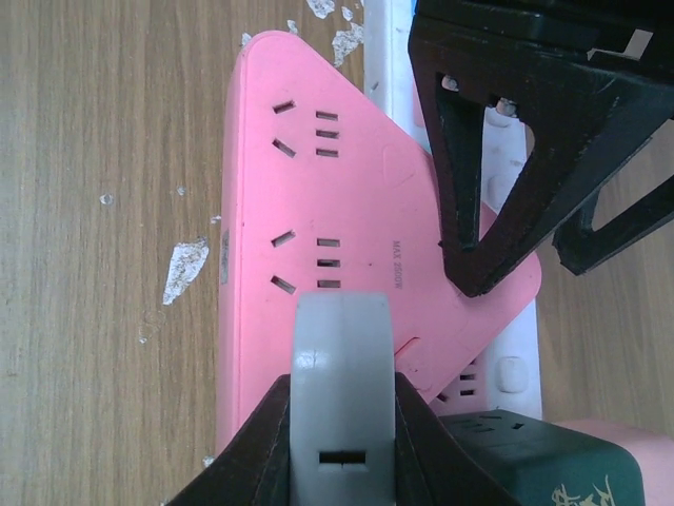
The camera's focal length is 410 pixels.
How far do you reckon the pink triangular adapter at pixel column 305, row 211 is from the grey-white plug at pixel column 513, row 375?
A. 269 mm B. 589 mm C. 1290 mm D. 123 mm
D
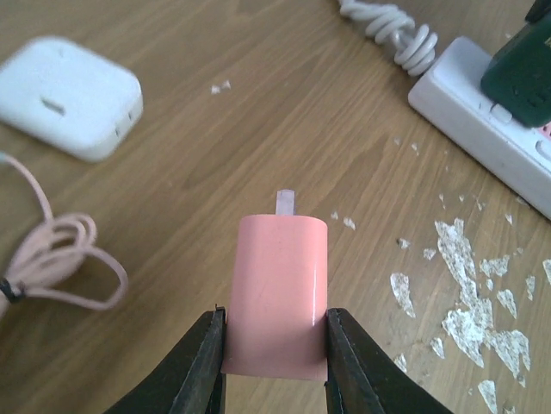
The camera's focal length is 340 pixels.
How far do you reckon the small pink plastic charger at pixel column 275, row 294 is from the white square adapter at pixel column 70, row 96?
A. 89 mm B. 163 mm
B
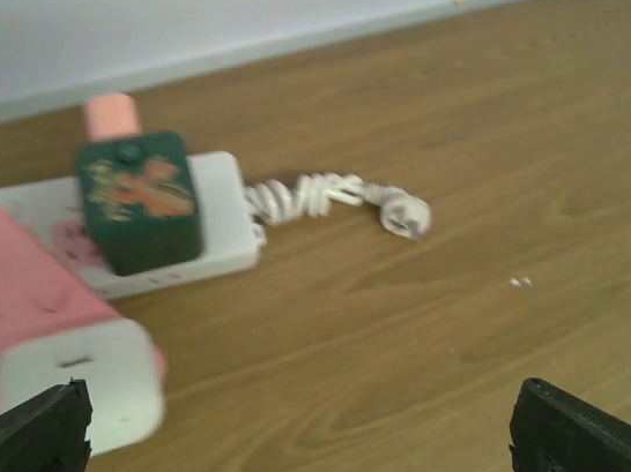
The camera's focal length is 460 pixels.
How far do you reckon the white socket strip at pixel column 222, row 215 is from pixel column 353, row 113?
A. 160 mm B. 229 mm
A
